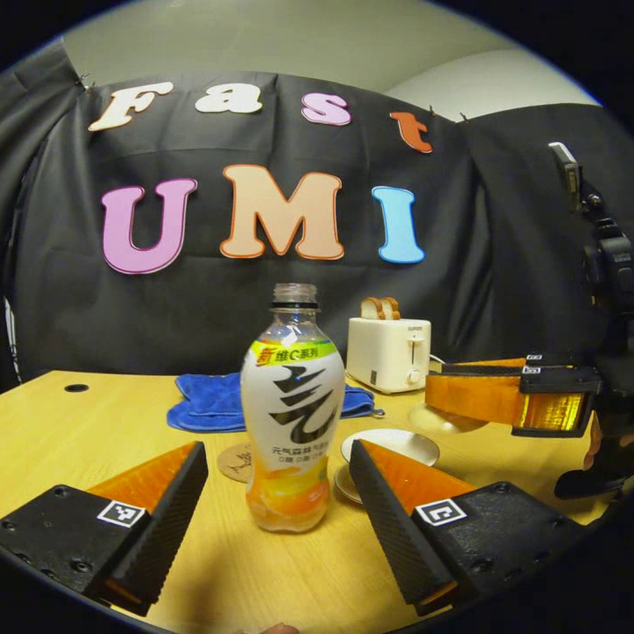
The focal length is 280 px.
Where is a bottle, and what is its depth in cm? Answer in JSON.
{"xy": [292, 372], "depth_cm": 12.7}
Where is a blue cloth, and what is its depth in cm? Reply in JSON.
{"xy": [210, 412], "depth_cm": 35.1}
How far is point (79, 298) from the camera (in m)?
0.57
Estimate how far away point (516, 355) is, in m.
0.72
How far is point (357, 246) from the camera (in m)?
0.80
